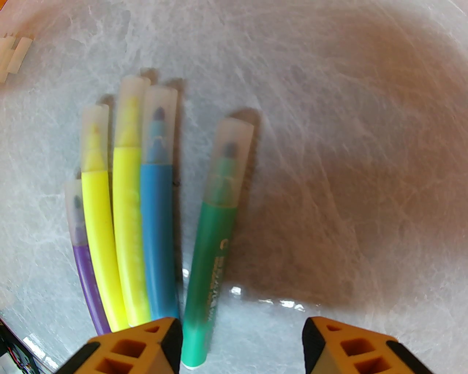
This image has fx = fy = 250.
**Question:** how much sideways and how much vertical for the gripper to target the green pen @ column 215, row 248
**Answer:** Left by 1 cm; up by 2 cm.

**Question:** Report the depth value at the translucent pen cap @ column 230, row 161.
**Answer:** 11 cm.

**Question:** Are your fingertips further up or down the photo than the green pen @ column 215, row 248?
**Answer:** Down.

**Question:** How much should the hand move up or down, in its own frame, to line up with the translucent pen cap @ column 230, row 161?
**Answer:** Up by 5 cm.

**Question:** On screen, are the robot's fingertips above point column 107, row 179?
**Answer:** No.

